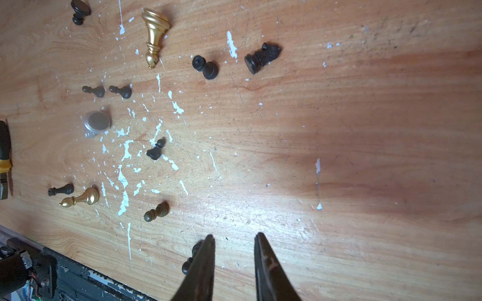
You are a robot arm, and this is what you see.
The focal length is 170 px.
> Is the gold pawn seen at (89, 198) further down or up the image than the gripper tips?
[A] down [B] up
[B] up
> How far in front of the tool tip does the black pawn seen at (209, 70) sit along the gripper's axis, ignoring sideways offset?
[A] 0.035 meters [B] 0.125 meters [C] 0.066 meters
[B] 0.125 meters
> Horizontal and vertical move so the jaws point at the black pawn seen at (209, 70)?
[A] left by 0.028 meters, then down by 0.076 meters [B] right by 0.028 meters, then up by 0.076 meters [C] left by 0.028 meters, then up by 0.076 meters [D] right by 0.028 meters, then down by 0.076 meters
[C] left by 0.028 meters, then up by 0.076 meters
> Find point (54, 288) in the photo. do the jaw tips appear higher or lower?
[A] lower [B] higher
[B] higher
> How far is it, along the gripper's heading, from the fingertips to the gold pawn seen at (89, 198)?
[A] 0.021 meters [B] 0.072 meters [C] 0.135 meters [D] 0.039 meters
[C] 0.135 meters
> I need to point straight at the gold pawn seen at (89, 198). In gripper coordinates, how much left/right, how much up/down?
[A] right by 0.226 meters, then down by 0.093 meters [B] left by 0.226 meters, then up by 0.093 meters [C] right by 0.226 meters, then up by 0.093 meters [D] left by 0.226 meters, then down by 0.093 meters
[D] left by 0.226 meters, then down by 0.093 meters
